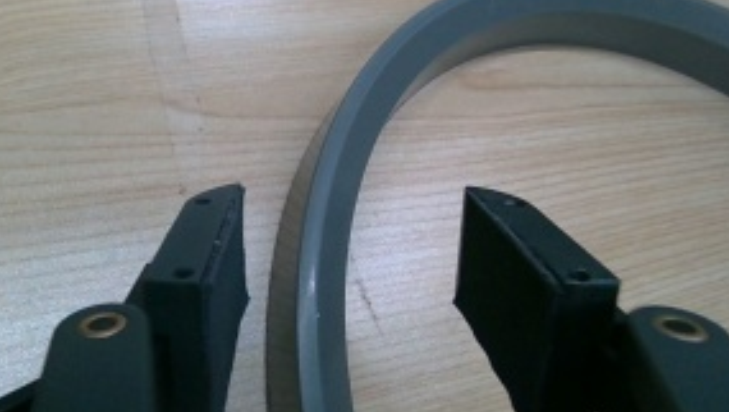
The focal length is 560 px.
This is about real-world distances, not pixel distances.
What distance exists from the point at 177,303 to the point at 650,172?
17.0 centimetres

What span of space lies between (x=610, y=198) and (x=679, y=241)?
25 millimetres

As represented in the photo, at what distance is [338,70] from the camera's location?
164 millimetres

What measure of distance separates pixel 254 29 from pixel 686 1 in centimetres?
15.6

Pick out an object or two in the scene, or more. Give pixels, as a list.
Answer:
- grey ring (326, 275)

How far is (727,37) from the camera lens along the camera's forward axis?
8.35 inches

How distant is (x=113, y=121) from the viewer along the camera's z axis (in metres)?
0.13

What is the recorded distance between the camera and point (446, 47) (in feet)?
0.55

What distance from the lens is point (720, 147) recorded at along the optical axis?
0.684ft

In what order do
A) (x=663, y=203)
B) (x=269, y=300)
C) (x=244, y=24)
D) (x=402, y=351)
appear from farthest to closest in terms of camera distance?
1. (x=663, y=203)
2. (x=244, y=24)
3. (x=402, y=351)
4. (x=269, y=300)

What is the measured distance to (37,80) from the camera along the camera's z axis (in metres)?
0.13

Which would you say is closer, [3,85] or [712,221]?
[3,85]

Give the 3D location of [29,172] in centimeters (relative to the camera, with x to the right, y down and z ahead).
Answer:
(-7.7, -0.8, 11.9)

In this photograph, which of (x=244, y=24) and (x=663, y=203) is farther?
(x=663, y=203)

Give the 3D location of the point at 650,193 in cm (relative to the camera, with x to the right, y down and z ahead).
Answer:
(9.0, -0.4, 18.6)

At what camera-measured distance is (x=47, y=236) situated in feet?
0.38

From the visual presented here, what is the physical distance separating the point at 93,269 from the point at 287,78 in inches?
2.95

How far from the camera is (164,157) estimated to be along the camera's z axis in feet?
0.43
